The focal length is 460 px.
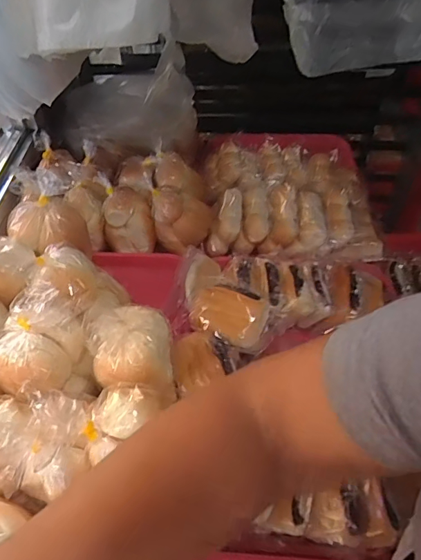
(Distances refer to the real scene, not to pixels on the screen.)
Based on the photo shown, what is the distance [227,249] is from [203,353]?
243 mm

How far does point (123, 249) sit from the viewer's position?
0.77 meters

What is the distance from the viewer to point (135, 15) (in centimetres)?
45.2

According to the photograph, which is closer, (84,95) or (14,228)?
(14,228)

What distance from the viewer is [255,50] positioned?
0.64 metres

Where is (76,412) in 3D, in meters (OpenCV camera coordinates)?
(-0.112, 0.110, 0.381)

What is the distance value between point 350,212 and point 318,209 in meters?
0.06

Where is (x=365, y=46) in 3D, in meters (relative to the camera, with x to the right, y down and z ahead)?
(0.266, -0.404, 0.803)

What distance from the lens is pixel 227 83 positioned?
1181 mm

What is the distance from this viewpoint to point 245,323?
23.65 inches

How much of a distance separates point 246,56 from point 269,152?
0.26 metres

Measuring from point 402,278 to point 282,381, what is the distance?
84.1cm

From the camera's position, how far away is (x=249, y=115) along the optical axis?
128.3 centimetres

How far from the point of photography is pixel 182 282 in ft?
2.20

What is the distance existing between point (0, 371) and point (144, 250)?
13.04 inches

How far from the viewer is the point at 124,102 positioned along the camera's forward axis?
856 mm

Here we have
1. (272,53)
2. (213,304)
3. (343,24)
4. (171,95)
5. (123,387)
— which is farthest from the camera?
(272,53)

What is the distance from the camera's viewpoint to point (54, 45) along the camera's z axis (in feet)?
1.45

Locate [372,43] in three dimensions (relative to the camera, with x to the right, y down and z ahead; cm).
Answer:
(27.7, -40.7, 79.9)

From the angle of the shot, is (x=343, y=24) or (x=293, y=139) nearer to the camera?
(x=343, y=24)

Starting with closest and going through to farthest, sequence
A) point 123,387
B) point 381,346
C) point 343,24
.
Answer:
point 381,346 < point 123,387 < point 343,24

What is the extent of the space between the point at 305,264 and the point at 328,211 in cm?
14.0
